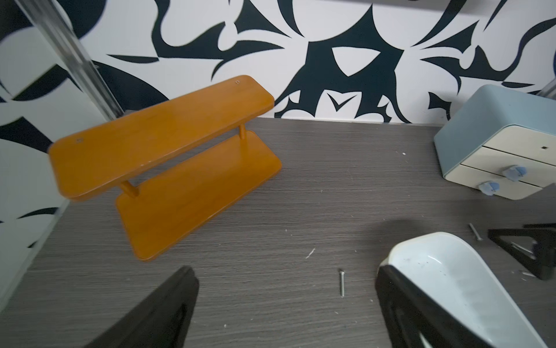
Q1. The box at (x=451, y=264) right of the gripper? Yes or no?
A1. yes

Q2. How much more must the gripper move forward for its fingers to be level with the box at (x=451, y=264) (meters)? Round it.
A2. approx. 0.16 m

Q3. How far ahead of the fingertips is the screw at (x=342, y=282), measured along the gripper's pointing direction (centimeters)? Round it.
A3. approx. 14 cm

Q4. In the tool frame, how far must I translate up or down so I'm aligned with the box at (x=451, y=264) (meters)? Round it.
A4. 0.20 m down

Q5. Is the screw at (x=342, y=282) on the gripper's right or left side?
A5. right

